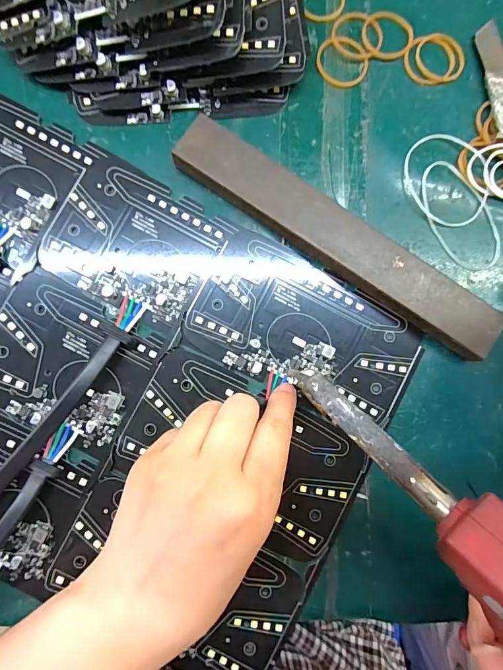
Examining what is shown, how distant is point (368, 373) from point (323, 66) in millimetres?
191

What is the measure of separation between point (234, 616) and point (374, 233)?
22.7 cm

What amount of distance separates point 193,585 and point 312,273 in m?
0.166

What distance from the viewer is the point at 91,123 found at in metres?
0.235

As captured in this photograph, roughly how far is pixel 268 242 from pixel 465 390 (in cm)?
14.6

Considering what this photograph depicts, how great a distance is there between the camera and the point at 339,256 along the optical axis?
0.216 metres

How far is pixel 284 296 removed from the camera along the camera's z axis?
0.228 metres

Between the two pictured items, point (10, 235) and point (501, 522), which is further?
point (10, 235)

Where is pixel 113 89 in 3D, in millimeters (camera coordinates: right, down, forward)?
(-81, -145, 228)

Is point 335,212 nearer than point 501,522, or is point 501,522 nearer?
point 501,522

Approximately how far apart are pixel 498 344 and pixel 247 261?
0.159 m

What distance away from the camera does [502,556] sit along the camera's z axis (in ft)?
0.426

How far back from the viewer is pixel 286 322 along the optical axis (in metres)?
0.226

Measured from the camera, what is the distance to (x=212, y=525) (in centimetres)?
14.8

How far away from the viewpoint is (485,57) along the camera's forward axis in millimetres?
240

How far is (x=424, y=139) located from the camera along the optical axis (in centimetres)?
23.7

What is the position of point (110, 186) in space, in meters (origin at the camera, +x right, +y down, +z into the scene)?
(-0.084, -0.089, 0.230)

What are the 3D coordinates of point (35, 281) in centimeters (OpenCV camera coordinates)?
(-12.5, -3.1, 22.4)

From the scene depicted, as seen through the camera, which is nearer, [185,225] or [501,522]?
[501,522]

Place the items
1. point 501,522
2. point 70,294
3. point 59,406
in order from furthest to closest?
1. point 70,294
2. point 59,406
3. point 501,522

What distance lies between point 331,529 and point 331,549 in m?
0.011

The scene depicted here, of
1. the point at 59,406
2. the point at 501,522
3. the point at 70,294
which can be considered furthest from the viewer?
the point at 70,294

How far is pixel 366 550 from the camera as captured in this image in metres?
0.220
